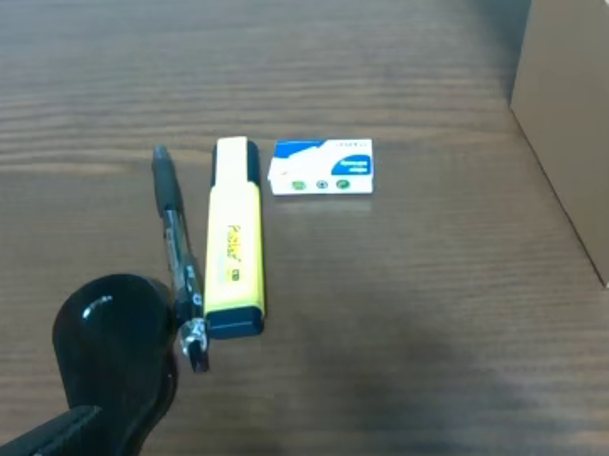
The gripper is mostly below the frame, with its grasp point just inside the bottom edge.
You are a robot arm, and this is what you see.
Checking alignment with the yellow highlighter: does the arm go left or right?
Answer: I'm going with left.
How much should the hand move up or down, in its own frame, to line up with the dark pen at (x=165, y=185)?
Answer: Go 25 millimeters down.
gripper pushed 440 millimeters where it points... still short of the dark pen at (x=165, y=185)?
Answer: no
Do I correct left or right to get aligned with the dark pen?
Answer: Left, I think.
